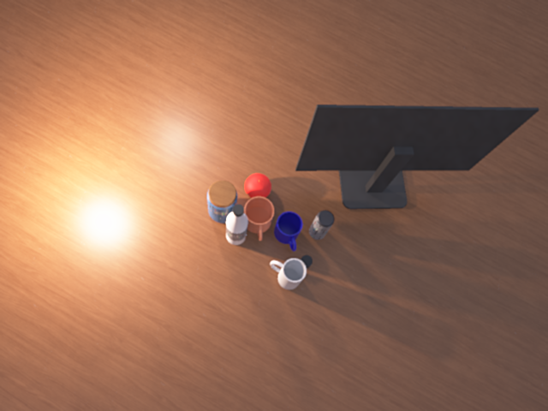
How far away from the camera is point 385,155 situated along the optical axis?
4.262 ft

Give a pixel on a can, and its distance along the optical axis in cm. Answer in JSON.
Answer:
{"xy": [321, 224], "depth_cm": 130.1}

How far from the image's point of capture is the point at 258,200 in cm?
138.7

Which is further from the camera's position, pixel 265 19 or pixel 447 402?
pixel 265 19

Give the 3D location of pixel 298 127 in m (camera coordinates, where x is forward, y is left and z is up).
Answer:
(1.565, -0.085, 0.272)

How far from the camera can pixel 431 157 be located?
52.37 inches

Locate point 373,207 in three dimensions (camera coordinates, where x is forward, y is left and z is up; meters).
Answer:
(1.473, -0.326, -0.007)

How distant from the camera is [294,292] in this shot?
1355 mm

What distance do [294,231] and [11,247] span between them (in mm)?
838

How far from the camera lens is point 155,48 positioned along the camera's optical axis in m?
1.622

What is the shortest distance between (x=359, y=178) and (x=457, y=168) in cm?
30.6

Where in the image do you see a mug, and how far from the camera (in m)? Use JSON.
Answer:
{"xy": [291, 272], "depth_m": 1.372}

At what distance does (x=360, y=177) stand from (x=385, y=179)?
12.6 centimetres

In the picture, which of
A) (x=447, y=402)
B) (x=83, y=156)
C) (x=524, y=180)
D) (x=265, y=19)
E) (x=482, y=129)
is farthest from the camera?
(x=265, y=19)

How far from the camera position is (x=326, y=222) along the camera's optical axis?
1.303m

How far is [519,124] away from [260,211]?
76.4 cm

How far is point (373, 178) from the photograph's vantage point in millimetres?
1414

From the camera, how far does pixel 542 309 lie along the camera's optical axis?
4.646 feet

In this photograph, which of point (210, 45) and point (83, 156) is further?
point (210, 45)
